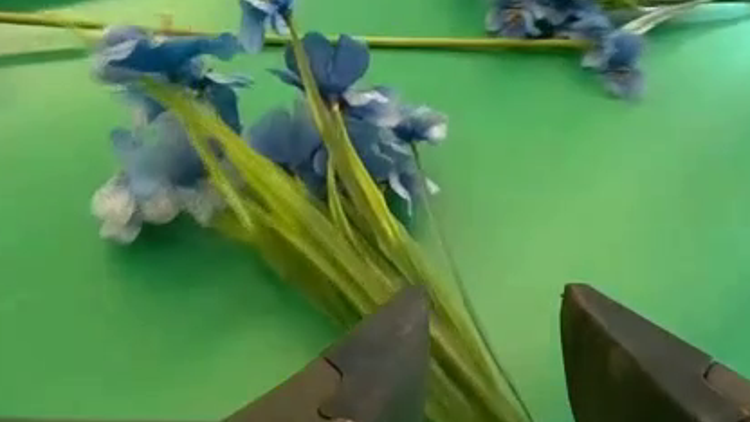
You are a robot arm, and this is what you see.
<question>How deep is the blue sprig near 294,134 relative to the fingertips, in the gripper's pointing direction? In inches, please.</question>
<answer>Approx. 3.4 inches.</answer>
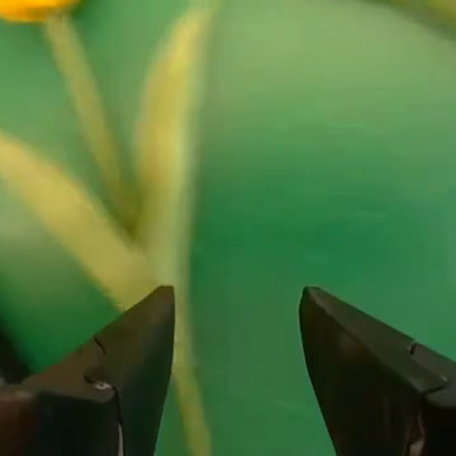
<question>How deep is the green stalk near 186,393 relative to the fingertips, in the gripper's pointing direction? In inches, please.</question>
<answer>Approx. 0.9 inches.</answer>
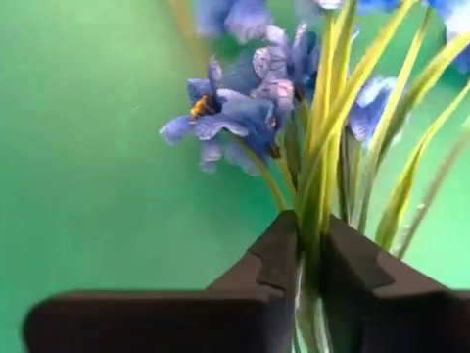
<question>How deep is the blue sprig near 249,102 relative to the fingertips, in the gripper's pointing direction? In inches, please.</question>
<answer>Approx. 0.8 inches.</answer>
